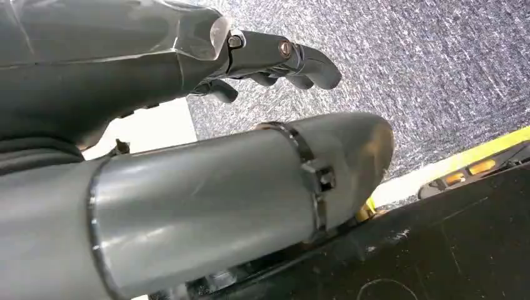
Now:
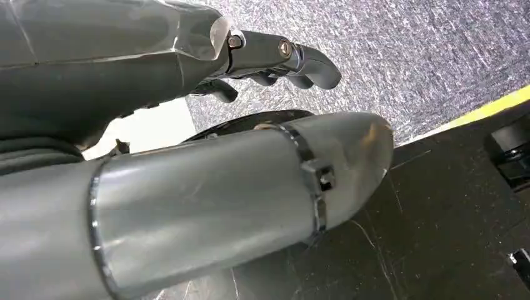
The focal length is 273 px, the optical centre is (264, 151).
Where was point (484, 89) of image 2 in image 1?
[499, 120]
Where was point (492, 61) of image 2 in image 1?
[509, 92]
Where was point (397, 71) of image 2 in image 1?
[409, 97]
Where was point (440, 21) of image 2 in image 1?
[454, 50]
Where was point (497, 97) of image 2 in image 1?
[513, 129]
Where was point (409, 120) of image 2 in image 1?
[419, 147]
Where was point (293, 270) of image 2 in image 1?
out of view
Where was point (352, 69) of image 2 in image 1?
[361, 93]
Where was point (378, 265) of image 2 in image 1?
out of view
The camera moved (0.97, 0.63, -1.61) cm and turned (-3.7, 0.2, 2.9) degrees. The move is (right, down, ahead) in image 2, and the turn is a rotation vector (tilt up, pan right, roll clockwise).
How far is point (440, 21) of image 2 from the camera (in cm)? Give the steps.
In image 1: (454, 50)
Lens distortion: small
With the camera's turn undone = (454, 50) rotated by (3.7, -0.2, -2.9) degrees = (452, 20)
Shift in x = 452 - 440 = 12 px
Pixels from centre = 452 - 264 = 188 px
Depth = (focal length × move right - pixels from centre × move ahead) / shift = (273 × 0.97 - 188 × (-1.61)) / 12 = (264.81 - (-302.68)) / 12 = 567.49 / 12 = 47.3 cm
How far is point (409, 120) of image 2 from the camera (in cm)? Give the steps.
In image 1: (419, 147)
Lens distortion: small
With the camera's turn undone = (419, 147) rotated by (3.7, -0.2, -2.9) degrees = (418, 122)
Shift in x = 418 - 409 = 9 px, too small to triangulate
Estimated depth ≈ 52.9 cm
